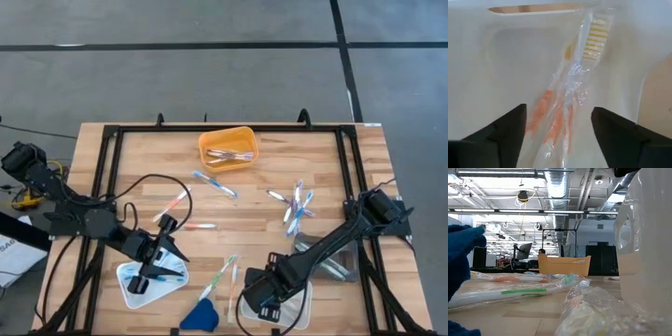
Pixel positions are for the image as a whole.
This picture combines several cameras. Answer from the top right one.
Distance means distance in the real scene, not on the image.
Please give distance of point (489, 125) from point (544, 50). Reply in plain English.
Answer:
They're about 9.8 cm apart.
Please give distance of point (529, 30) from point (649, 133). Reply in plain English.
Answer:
They're about 12.5 cm apart.
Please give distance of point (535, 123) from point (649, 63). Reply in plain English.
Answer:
They're about 12.8 cm apart.
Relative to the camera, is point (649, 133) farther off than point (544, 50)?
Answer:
nope
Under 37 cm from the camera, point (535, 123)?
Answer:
yep
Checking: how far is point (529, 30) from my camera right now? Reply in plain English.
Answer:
14.4 cm.
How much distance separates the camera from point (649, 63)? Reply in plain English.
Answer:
Somewhere near 15.0 cm.
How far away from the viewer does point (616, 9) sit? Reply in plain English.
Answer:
It's roughly 13.6 cm from the lens.
